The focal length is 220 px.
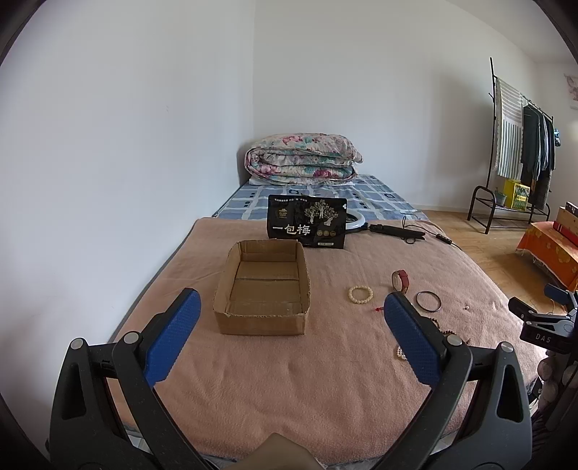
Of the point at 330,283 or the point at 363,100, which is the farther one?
the point at 363,100

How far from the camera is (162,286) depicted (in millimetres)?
480

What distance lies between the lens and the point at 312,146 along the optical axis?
1295 millimetres

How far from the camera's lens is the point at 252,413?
0.771 feet

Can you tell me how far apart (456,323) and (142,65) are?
3.119ft

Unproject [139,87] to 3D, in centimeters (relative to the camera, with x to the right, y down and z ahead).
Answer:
(-36.5, -34.1, 36.8)

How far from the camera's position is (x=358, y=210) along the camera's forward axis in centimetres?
101.6

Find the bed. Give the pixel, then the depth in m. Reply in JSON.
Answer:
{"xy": [325, 380], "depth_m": 0.289}

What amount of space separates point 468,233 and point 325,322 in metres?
1.827

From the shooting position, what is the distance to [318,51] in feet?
4.661

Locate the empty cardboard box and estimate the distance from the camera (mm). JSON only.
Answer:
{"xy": [264, 289], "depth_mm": 486}

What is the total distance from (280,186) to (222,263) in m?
0.890

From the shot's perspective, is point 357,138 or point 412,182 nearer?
point 357,138

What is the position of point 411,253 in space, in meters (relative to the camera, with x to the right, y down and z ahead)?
(0.386, 0.080, 0.627)

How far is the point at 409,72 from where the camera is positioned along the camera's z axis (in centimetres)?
142.6

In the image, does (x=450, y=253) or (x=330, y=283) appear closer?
(x=330, y=283)

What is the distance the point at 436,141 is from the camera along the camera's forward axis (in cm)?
167.1

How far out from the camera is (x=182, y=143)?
65.5 cm

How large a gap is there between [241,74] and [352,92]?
0.914 metres
